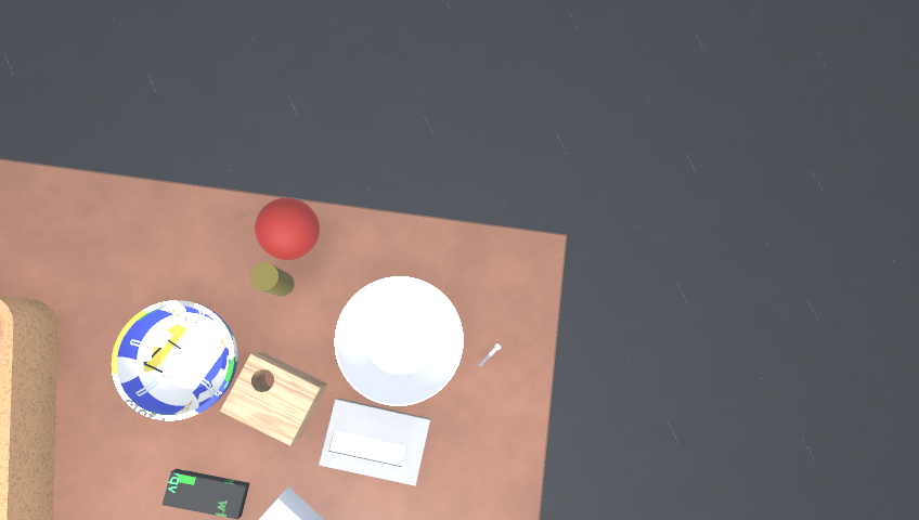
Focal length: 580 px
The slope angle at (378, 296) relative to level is 54°.
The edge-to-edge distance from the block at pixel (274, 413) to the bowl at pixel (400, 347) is 2.1 cm.
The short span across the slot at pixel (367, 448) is 1.9 cm.
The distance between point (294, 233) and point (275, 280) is 4.5 cm.
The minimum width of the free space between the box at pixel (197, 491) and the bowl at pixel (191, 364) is 5.2 cm.
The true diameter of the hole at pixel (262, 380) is 1.9 cm.
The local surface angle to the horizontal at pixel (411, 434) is 0°.
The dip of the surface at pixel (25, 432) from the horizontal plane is 90°.
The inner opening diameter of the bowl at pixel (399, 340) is 11.0 cm.
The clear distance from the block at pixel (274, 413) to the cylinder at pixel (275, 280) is 5.4 cm.
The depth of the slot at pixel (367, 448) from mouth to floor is 0.3 cm.
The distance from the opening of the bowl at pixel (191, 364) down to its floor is 4.2 cm.
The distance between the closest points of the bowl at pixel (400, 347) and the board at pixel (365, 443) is 2.2 cm.
